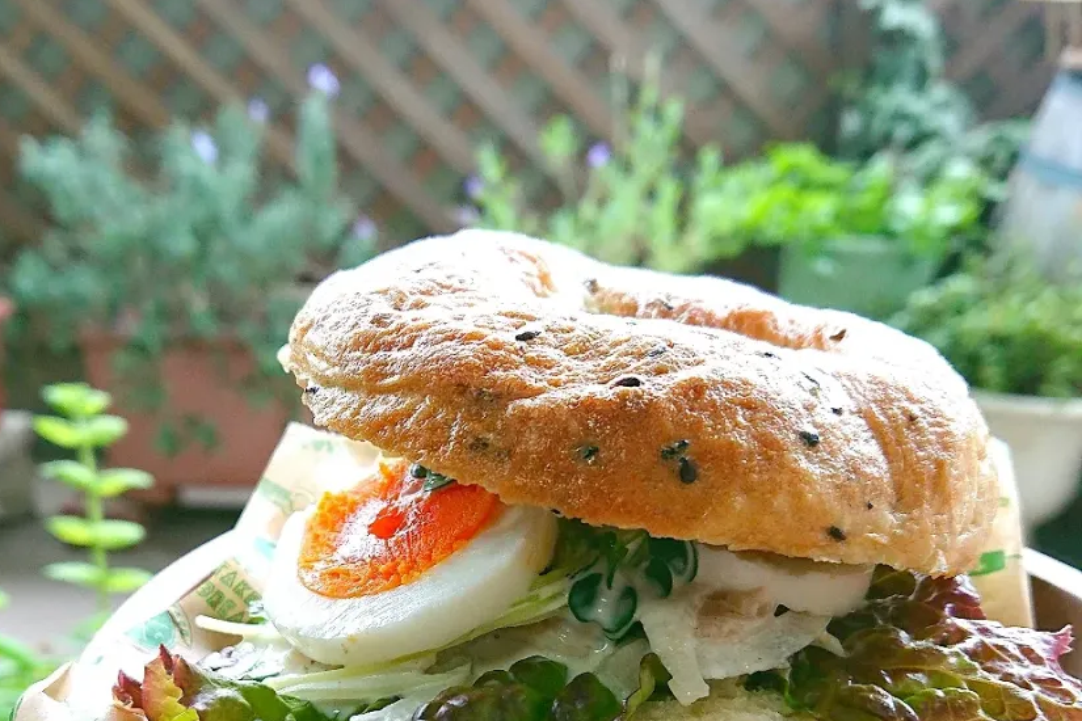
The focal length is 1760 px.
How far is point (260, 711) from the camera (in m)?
0.262
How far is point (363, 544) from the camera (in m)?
0.278
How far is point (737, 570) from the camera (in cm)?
26.0
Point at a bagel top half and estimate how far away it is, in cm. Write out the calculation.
Position in the image: (651, 403)
Edges: (299, 319), (992, 481)
Size in pixels = √((992 − 299)² + (481 − 319)²) = 712 px
Physical size ≈ 10.1 cm
Distance = focal length × physical size / size in pixels = 1760 × 10.1 / 712 = 25.0 cm
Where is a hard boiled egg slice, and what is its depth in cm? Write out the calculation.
Position in the image: (400, 568)
Edges: (264, 599), (555, 528)
Size in pixels = √((555 − 264)² + (599 − 528)²) = 300 px
Physical size ≈ 4.6 cm
Distance = focal length × physical size / size in pixels = 1760 × 4.6 / 300 = 27.0 cm
